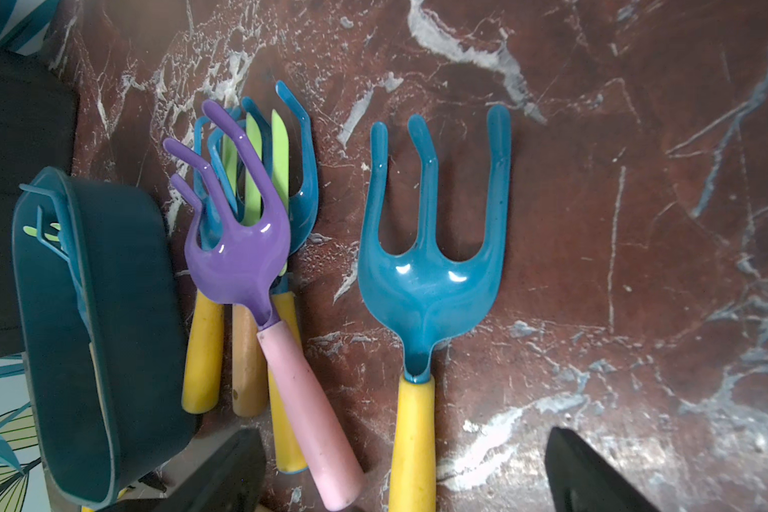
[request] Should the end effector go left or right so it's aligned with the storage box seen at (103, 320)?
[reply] left
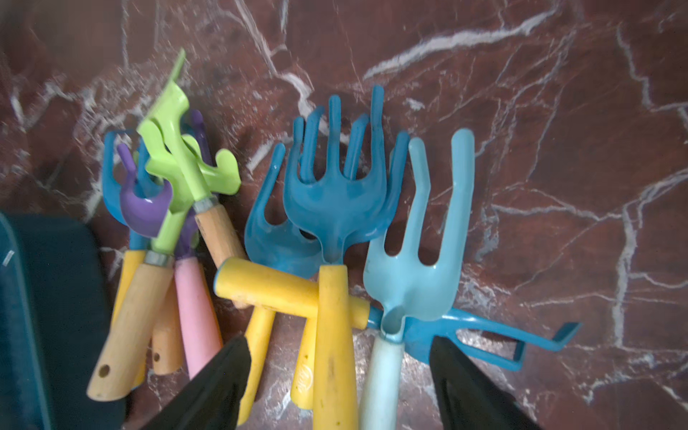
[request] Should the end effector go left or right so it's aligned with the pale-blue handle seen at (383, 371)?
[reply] right
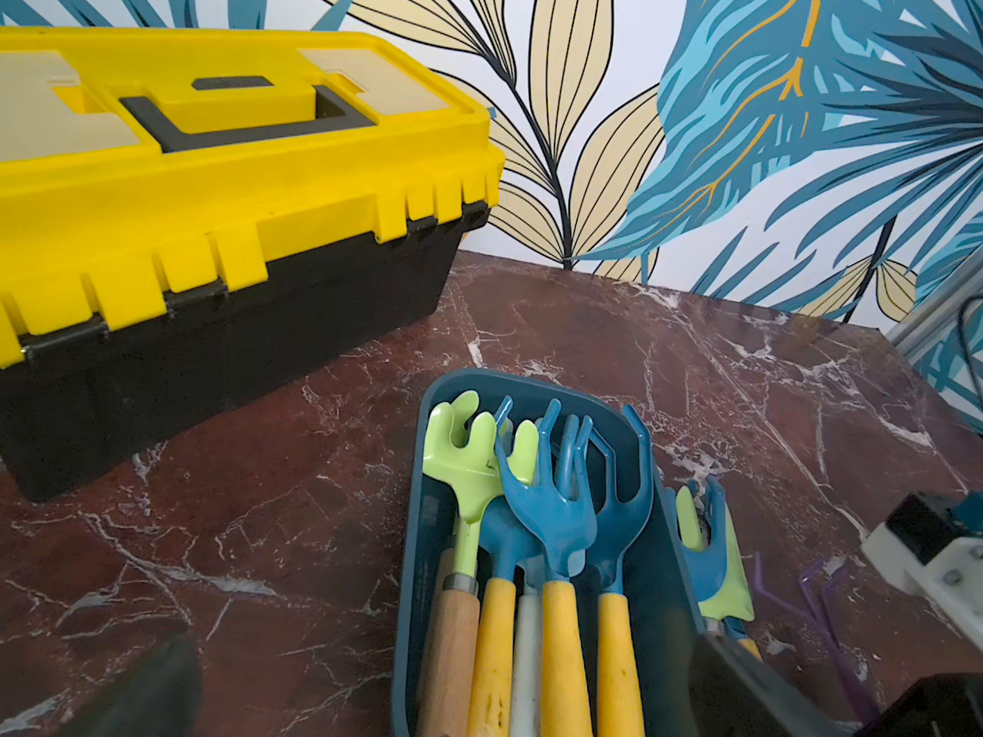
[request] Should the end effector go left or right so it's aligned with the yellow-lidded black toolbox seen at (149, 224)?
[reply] left
